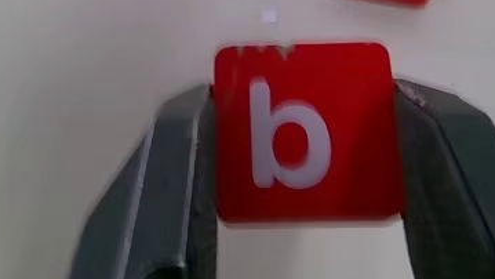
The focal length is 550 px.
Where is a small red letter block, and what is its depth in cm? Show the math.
Position in the image: (306, 130)
Endpoints: (305, 44), (311, 219)
Apparent size = √((311 − 305)² + (219 − 44)²) = 175 px
Real size ≈ 3.1 cm
Distance from the camera = focal length × real size ÷ apparent size = 550 × 3.1 ÷ 175 = 9.7 cm
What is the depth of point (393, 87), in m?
0.096
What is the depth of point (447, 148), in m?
0.072
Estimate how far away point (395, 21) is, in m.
0.162
